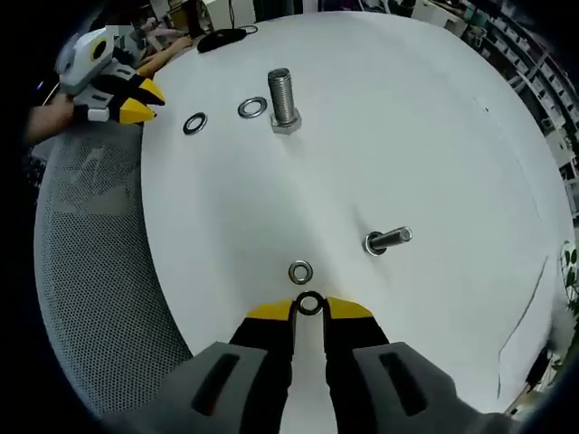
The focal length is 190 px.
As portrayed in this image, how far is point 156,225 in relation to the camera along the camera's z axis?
0.549 ft

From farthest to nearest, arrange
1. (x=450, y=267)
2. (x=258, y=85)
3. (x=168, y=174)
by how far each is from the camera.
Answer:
(x=258, y=85) → (x=168, y=174) → (x=450, y=267)

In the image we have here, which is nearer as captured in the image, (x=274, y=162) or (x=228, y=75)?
(x=274, y=162)

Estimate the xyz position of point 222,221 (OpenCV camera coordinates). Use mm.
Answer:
(-72, 6, 164)

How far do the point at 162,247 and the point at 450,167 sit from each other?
0.333 m

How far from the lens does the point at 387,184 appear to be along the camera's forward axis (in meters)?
0.165

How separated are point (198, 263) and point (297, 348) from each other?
4.62 inches

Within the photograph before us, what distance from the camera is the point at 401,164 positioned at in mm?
170

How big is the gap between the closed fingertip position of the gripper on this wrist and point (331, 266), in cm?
3.0

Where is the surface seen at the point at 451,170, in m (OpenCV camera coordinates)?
(0.175, -0.051, 0.166)

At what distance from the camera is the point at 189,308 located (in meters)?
0.145

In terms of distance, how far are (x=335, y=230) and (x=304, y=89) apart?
177mm

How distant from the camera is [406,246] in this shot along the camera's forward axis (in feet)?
0.493

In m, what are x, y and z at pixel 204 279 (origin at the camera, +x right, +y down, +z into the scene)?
(-0.088, 0.060, 0.152)

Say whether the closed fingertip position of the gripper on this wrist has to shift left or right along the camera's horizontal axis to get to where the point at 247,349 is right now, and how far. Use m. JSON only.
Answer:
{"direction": "left", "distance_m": 0.031}

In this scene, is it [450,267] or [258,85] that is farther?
[258,85]

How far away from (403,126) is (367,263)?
16.0 cm

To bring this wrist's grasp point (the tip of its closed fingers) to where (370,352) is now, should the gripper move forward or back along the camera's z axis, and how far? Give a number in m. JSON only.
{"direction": "back", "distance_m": 0.077}

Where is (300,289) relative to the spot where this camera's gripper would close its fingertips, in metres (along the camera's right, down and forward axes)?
(-0.012, 0.006, 0.019)

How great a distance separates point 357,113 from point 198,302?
0.257 m

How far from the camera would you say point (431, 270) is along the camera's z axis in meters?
0.143

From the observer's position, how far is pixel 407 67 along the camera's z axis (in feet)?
0.709

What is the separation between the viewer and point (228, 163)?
7.04 inches

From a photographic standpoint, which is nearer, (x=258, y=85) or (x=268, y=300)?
(x=268, y=300)

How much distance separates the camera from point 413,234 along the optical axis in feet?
0.500

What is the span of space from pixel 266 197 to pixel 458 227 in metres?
0.199

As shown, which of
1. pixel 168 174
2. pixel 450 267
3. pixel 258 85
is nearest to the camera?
pixel 450 267
